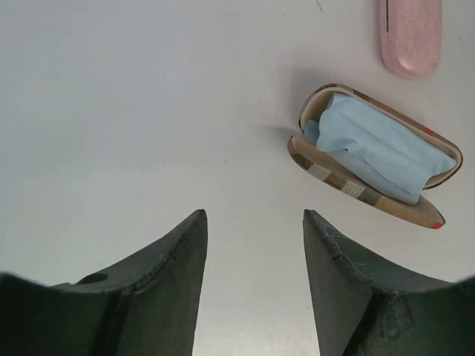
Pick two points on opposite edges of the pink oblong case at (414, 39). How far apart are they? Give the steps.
True size ≈ 6.1 cm
Opposite edges: (381, 39), (441, 39)
Size in the image = 441 - 381 = 60 px
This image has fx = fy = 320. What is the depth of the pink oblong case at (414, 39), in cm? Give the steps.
Distance = focal length × true size / size in the image = 320 × 6.1 / 60 = 32.5 cm
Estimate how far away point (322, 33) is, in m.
0.330
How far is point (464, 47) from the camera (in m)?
0.371
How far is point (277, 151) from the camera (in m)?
0.305
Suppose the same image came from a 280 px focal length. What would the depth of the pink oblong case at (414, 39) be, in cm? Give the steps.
Distance = focal length × true size / size in the image = 280 × 6.1 / 60 = 28.5 cm
